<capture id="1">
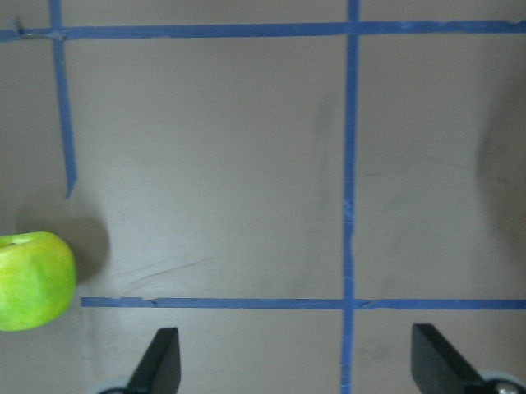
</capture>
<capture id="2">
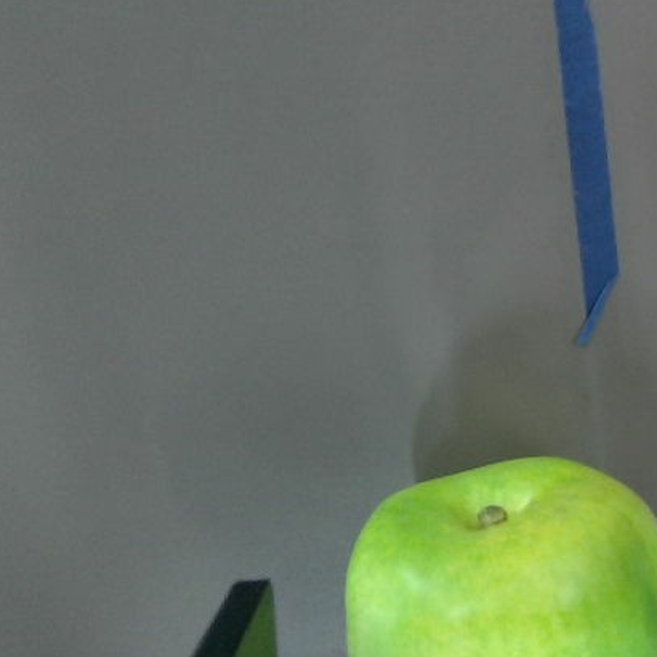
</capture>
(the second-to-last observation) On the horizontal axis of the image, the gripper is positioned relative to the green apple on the right.
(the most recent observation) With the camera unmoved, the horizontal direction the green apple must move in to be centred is left.
